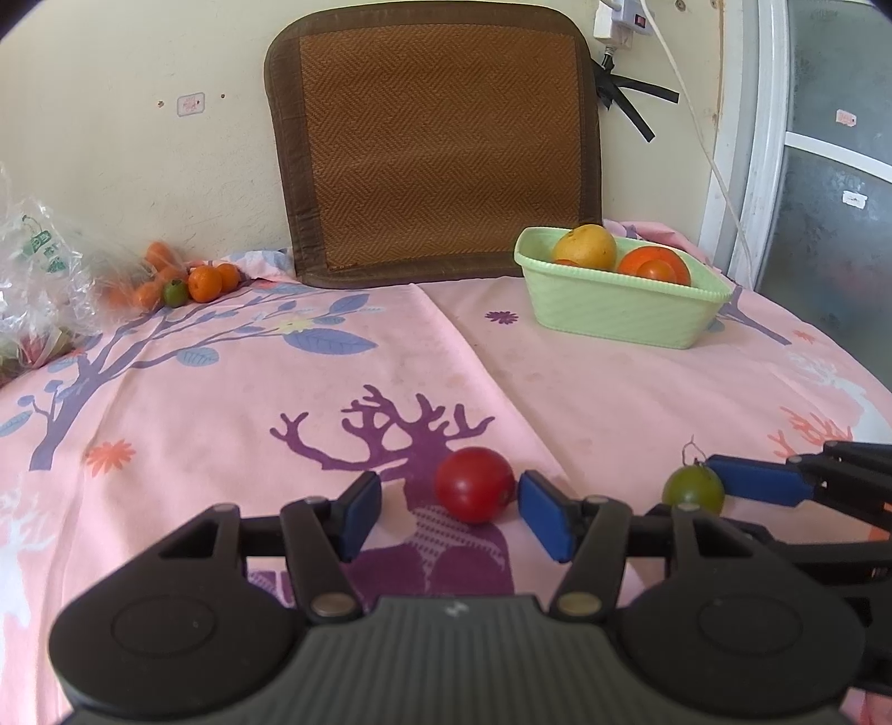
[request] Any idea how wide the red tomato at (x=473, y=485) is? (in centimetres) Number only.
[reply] 2.9
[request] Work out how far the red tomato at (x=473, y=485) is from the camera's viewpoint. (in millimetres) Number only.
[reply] 145
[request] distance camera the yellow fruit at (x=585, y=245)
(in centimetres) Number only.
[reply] 35.1
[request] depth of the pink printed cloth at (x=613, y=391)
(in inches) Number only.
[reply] 9.3
